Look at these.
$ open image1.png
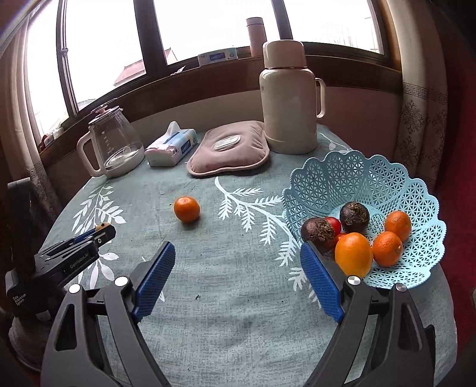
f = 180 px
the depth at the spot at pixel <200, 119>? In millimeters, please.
582 millimetres
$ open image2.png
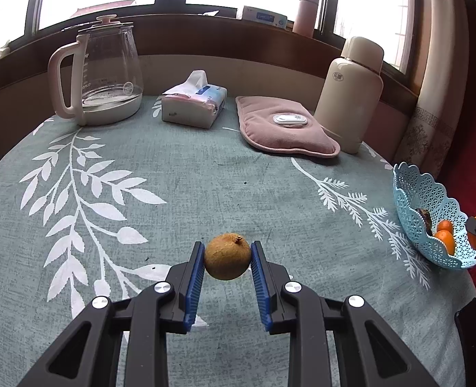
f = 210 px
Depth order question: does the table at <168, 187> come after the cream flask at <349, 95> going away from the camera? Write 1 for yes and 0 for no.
0
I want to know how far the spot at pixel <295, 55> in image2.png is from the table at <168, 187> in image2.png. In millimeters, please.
531 millimetres
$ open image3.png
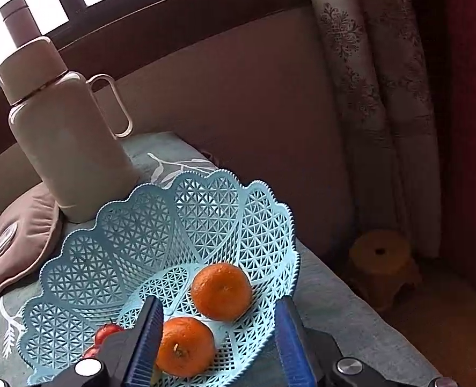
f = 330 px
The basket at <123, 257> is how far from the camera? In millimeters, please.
287 millimetres
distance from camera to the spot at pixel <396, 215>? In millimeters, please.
907 millimetres
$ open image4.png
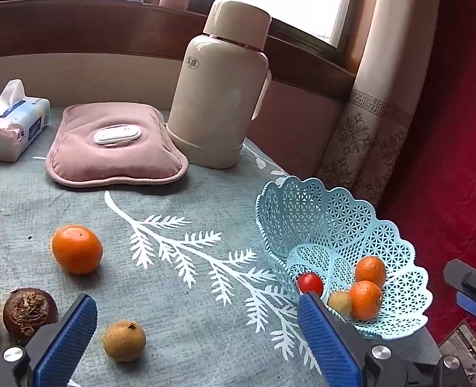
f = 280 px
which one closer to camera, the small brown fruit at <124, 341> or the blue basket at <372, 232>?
The small brown fruit
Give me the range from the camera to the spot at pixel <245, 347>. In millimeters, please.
186 millimetres
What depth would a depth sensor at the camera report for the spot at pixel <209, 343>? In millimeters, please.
181 millimetres
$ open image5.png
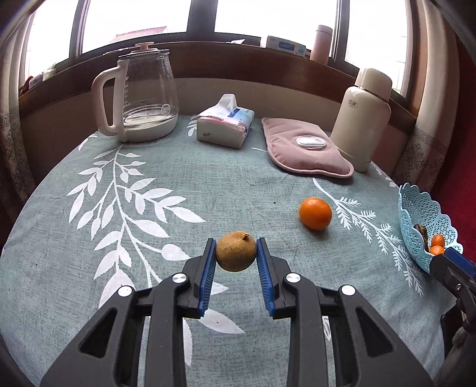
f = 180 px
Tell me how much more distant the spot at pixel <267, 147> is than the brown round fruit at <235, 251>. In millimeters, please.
248 millimetres
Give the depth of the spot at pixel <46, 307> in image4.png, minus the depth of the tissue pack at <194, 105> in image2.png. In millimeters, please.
-179 millimetres
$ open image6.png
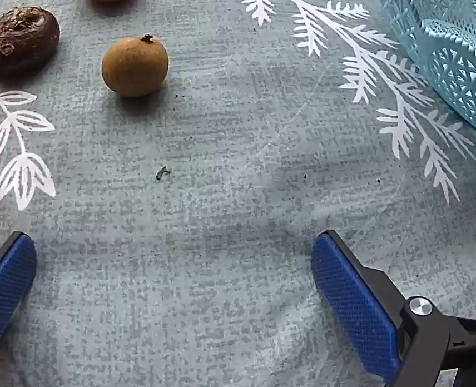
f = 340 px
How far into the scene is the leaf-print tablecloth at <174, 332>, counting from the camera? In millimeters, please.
99 millimetres
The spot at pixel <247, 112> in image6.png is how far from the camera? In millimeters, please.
142 millimetres
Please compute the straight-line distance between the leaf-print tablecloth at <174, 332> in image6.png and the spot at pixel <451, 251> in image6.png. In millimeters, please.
115 millimetres
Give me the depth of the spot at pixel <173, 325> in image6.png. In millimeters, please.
100 millimetres
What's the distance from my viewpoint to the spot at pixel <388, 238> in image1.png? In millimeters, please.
136 millimetres
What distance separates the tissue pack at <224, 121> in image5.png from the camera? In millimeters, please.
314 millimetres
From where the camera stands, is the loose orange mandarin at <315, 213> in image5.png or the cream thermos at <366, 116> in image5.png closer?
The loose orange mandarin
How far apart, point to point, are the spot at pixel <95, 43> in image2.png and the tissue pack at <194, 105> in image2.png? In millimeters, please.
221 millimetres
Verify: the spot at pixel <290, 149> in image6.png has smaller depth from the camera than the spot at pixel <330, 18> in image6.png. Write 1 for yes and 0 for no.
1
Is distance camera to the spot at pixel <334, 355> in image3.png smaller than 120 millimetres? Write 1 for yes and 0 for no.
1
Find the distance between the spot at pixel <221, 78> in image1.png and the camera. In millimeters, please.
501 millimetres
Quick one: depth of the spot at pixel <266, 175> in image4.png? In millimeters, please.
431 millimetres
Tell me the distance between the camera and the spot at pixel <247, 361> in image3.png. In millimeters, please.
140 millimetres
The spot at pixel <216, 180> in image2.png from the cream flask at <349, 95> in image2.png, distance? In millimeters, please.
309 millimetres
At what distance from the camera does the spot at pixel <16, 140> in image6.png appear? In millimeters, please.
121 millimetres
